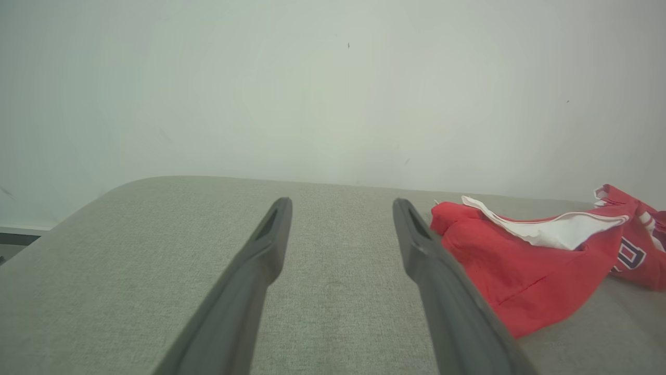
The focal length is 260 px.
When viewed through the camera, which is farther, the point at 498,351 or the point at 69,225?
the point at 69,225

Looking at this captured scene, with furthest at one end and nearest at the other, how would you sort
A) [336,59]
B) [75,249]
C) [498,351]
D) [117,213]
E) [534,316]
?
[336,59] > [117,213] > [75,249] > [534,316] > [498,351]

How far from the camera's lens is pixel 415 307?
0.23 m

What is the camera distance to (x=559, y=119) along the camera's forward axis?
2.017 ft

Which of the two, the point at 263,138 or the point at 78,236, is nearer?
the point at 78,236

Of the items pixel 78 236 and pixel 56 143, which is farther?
pixel 56 143

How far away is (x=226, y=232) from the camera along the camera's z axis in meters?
0.31

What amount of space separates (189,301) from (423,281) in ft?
0.72

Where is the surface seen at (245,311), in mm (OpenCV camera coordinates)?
(-23, 31, 67)

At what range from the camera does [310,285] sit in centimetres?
24.5

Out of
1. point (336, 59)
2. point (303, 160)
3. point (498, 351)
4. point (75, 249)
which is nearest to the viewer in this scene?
point (498, 351)

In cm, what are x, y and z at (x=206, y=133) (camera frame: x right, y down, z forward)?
(-29.1, -14.9, 58.1)

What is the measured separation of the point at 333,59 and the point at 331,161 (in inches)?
8.95

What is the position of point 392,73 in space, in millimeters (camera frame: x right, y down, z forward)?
(134, -275, 549)

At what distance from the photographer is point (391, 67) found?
1.786ft

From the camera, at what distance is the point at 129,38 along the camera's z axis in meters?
0.49

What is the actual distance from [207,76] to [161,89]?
0.11 meters

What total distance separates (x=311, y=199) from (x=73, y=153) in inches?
25.07

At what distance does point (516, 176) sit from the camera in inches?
26.81

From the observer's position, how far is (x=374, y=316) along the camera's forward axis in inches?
8.73

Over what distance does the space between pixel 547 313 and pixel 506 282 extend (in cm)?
3.8

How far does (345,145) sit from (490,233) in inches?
16.14

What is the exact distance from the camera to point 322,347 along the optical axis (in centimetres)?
19.6
